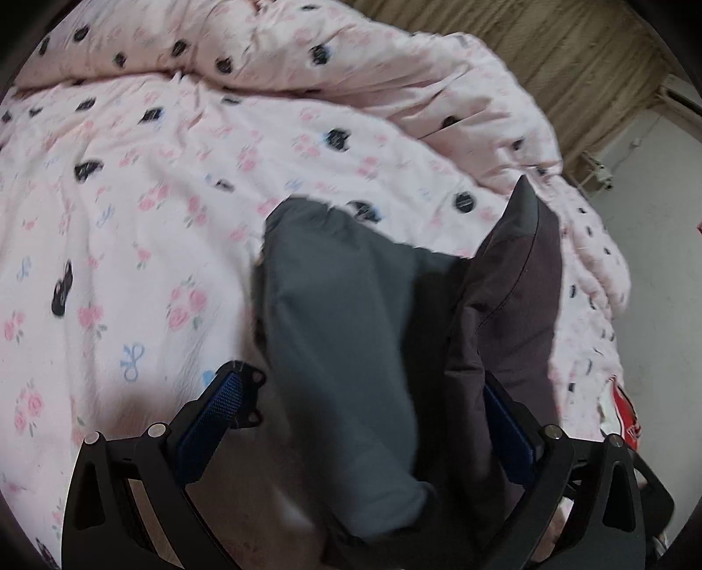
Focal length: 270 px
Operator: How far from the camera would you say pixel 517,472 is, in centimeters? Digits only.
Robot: 5.5
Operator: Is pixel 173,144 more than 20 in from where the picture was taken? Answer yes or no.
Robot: No
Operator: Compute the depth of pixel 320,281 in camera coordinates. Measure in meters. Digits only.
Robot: 0.111
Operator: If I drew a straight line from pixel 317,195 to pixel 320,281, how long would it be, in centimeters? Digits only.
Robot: 12.9
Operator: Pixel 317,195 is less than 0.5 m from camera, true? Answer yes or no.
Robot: Yes
